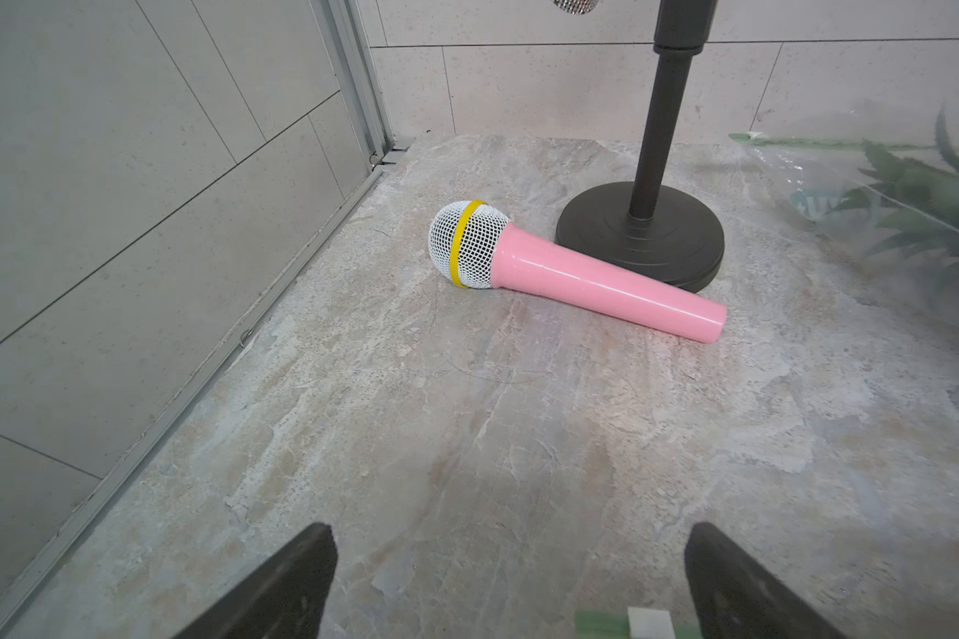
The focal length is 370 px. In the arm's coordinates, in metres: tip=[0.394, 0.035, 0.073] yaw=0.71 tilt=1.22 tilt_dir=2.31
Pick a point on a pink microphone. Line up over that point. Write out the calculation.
Pink microphone: at (489, 255)
Where the gripper would land: (523, 582)
Gap right in the picture ~ -0.017 m
Gap up in the picture ~ 0.146 m
Picture right, in the arm's axes = (cos(yaw), sin(yaw)) = (cos(0.71), sin(0.71)) = (0.758, 0.652)
Picture up, in the arm's axes = (-sin(yaw), cos(yaw)) = (-0.652, 0.758)
Move = gap right * picture right + gap up * picture up = -0.017 * (0.758, 0.652) + 0.146 * (-0.652, 0.758) = (-0.108, 0.100) m
New position = tip + move = (0.394, 0.035) + (-0.108, 0.100) = (0.286, 0.135) m
Distance to move = sqrt((-0.108)**2 + 0.100**2) = 0.147 m
Lined up before moving (within 0.02 m)? 0.147 >= 0.02, so no
